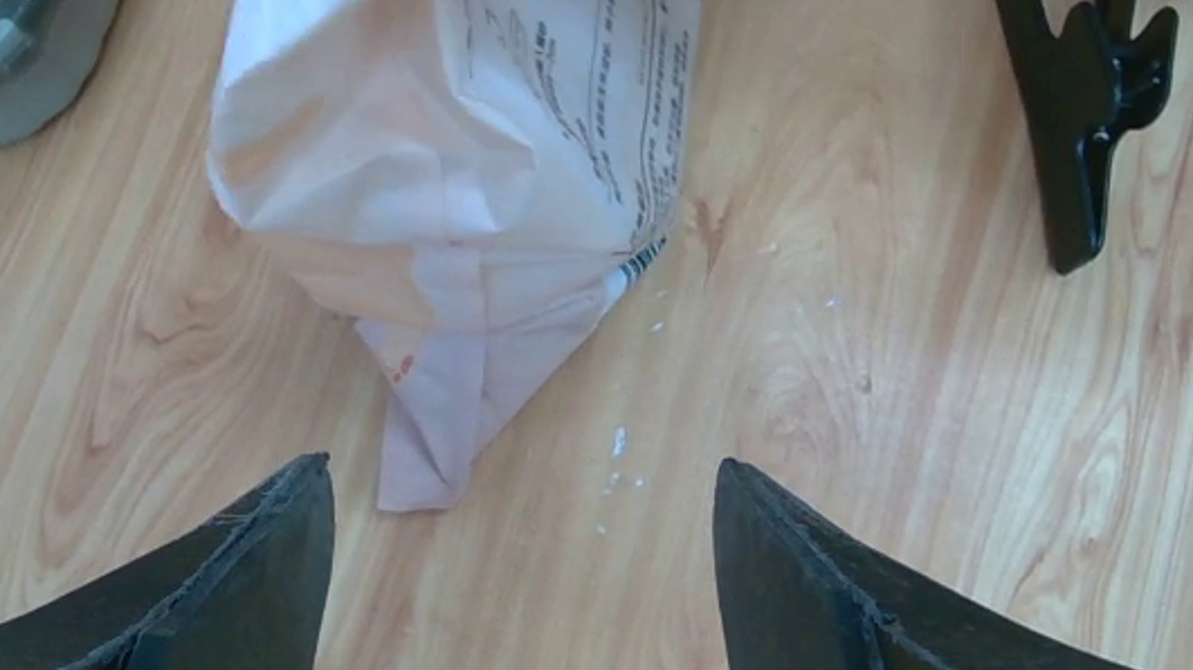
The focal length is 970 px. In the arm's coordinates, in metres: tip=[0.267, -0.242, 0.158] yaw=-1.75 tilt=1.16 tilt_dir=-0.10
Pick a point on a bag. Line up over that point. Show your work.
Bag: pixel (454, 86)
Going straight down, the gripper lands at: (600, 555)
Offset right in the picture ≈ -0.015 m
Offset up in the picture ≈ 0.075 m
Picture right, in the arm's axes = (cos(yaw), sin(yaw)) = (cos(-1.75), sin(-1.75)) = (-0.178, -0.984)
Picture up, in the arm's axes = (-sin(yaw), cos(yaw)) = (0.984, -0.178)
Move = offset right × picture right + offset up × picture up = -0.015 × (-0.178, -0.984) + 0.075 × (0.984, -0.178) = (0.076, 0.001) m
Goal = tip + move = (0.267, -0.242) + (0.076, 0.001) = (0.343, -0.241) m
Length of the move = √(0.076² + 0.001²) = 0.076 m
Lined up before moving (within 0.02 m)? 0.076 ≥ 0.02, so no
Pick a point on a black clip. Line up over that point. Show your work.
Black clip: pixel (1090, 75)
Going straight down, the gripper lands at: (600, 555)
Offset right in the picture ≈ 0.143 m
Offset up in the picture ≈ 0.132 m
Picture right, in the arm's axes = (cos(yaw), sin(yaw)) = (cos(-1.75), sin(-1.75)) = (-0.178, -0.984)
Picture up, in the arm's axes = (-sin(yaw), cos(yaw)) = (0.984, -0.178)
Move = offset right × picture right + offset up × picture up = 0.143 × (-0.178, -0.984) + 0.132 × (0.984, -0.178) = (0.104, -0.164) m
Goal = tip + move = (0.267, -0.242) + (0.104, -0.164) = (0.371, -0.406) m
Length of the move = √(0.104² + (-0.164)²) = 0.194 m
Lined up before moving (within 0.02 m)? 0.194 ≥ 0.02, so no
